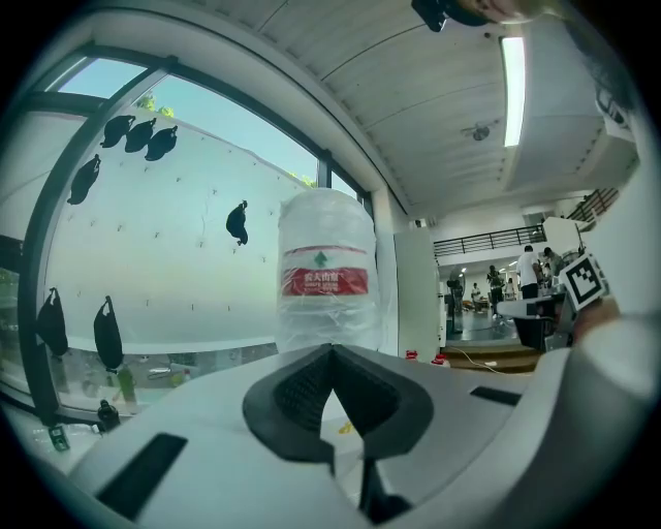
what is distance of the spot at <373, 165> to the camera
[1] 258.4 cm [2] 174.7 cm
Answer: [2]
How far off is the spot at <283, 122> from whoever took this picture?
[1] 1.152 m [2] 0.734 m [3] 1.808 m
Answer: [1]
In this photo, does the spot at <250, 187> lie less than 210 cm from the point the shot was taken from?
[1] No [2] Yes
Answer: [2]
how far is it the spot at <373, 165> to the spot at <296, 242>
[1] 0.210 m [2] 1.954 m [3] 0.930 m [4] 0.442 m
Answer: [2]
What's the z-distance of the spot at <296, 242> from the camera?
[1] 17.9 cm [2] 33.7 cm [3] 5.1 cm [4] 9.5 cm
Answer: [2]
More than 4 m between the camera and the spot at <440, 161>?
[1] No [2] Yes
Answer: [1]
